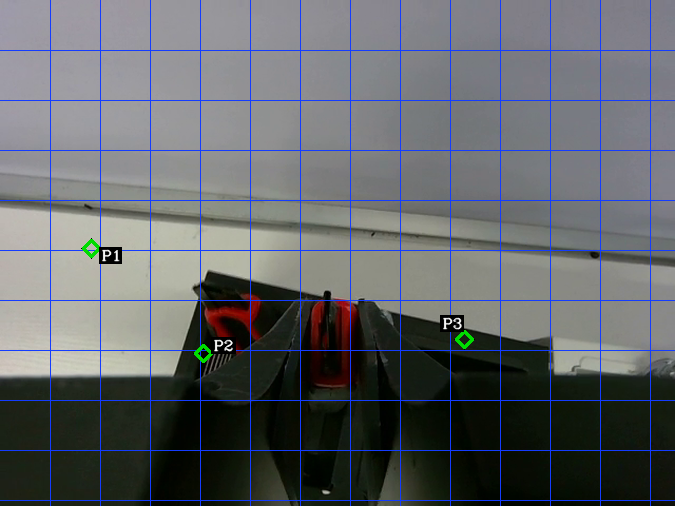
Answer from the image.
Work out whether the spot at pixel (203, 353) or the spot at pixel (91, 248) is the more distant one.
The spot at pixel (91, 248) is more distant.

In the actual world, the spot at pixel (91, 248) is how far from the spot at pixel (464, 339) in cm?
I'd say 30.4 centimeters.

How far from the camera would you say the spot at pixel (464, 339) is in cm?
21.9 centimeters.

